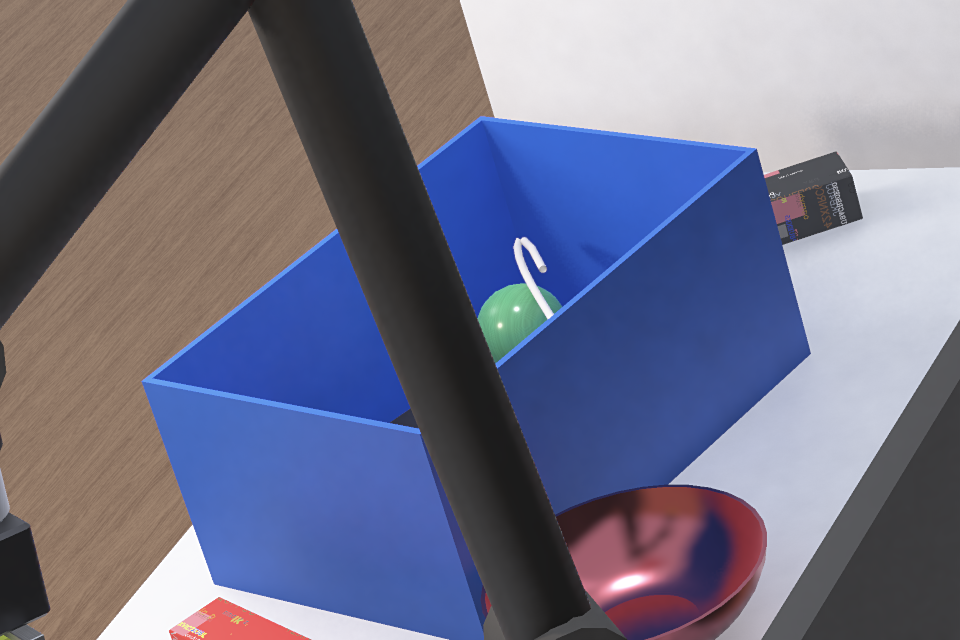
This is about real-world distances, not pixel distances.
Tell me how far it is between point column 757, row 574 and point column 353, row 273. ~1.5ft
whats closer to the camera point column 353, row 273 or point column 333, row 199 point column 333, row 199
how far apart point column 333, row 199 and point column 863, row 171 ~3.0ft
How far away does point column 863, row 171 sit from the point where this was shot? ~10.1ft
